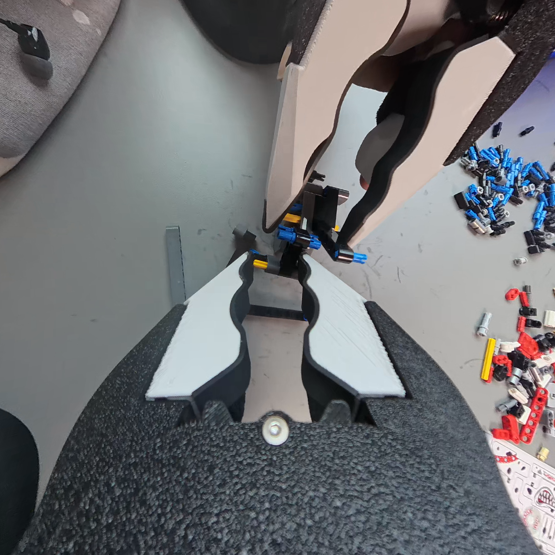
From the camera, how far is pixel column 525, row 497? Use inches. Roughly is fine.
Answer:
About 9 in.
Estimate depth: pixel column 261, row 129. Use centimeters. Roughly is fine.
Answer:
About 19 cm.
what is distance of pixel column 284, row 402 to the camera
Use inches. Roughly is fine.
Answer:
About 7 in.
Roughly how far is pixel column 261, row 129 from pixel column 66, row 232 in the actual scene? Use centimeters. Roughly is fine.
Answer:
About 16 cm.
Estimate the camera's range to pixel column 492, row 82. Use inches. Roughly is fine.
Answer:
About 4 in.
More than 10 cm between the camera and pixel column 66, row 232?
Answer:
Yes.
